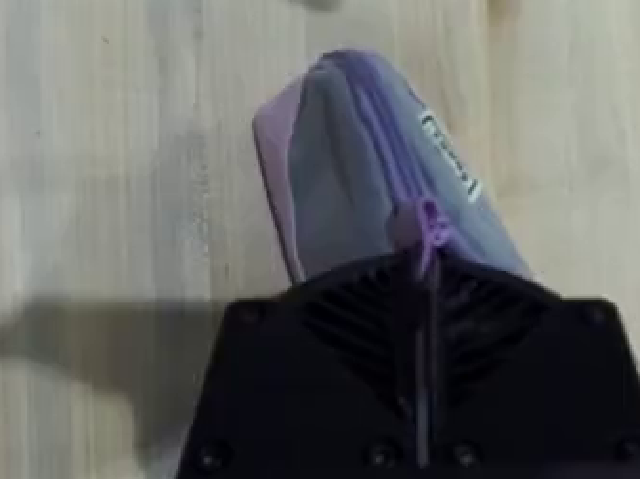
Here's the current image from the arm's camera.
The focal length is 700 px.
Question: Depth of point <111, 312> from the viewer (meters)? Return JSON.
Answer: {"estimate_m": 0.303}

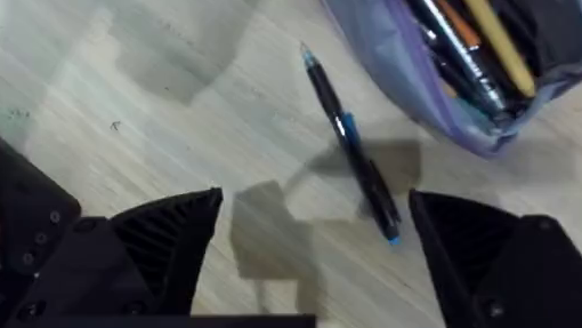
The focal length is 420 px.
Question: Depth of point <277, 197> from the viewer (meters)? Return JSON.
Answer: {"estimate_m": 0.300}

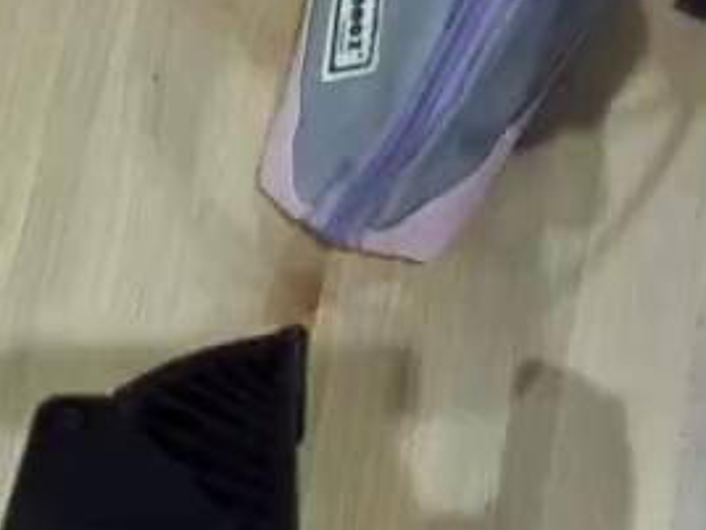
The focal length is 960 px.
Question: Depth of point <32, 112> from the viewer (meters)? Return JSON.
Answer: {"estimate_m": 0.336}

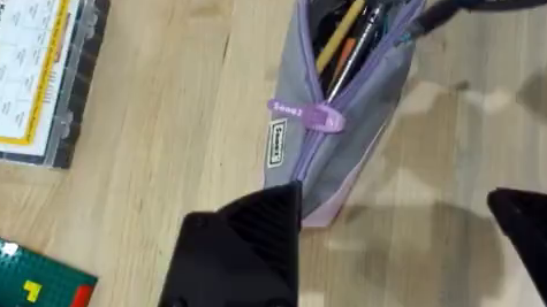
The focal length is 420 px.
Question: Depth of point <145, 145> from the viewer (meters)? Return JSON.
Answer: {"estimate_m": 0.426}

